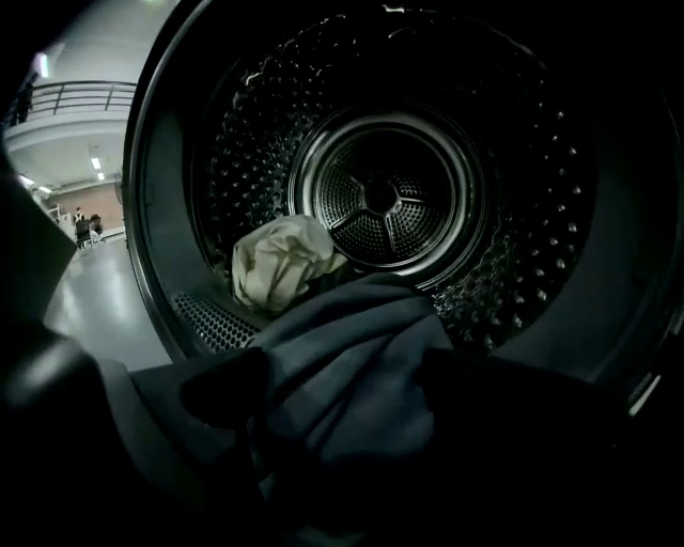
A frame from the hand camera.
the beige cloth near (280, 263) camera distance ... 214 mm
camera range to point (328, 145) ... 425 mm
3D dist point (384, 228) to the beige cloth near (280, 263) ... 350 mm
nearer to lens (point (451, 250) / point (200, 309)) ... Point (200, 309)
farther item, point (384, 228) vs point (246, 204) ... Point (384, 228)
point (450, 284) camera distance ... 399 mm
point (235, 262) depth estimate ... 229 mm
